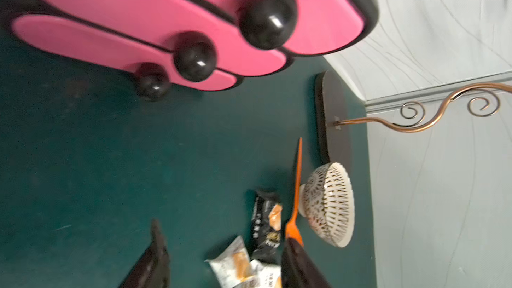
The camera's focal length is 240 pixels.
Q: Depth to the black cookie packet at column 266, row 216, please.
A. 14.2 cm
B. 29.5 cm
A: B. 29.5 cm
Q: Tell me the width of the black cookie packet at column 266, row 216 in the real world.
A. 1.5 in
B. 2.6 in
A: A. 1.5 in
